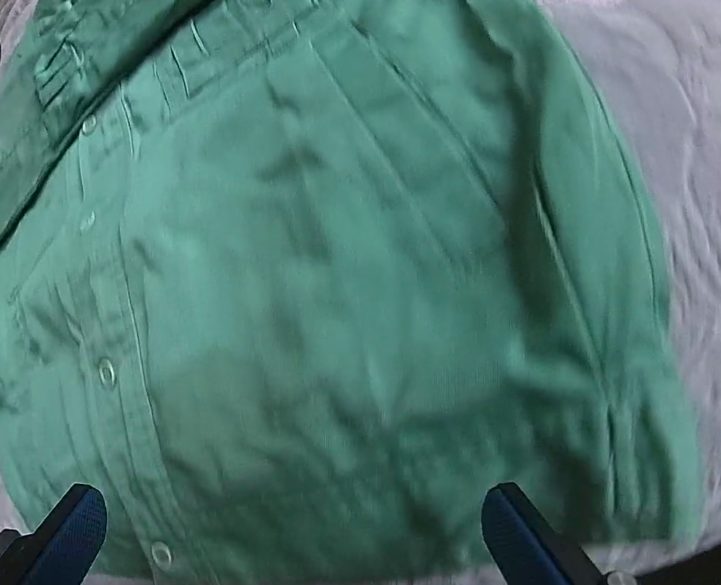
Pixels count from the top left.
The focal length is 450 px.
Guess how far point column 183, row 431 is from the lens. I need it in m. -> about 0.19 m
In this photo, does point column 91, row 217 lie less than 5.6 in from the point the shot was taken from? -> no
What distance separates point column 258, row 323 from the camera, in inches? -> about 7 in
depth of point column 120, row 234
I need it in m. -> about 0.22 m
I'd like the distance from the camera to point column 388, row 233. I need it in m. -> about 0.15 m
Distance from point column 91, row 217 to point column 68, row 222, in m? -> about 0.04 m
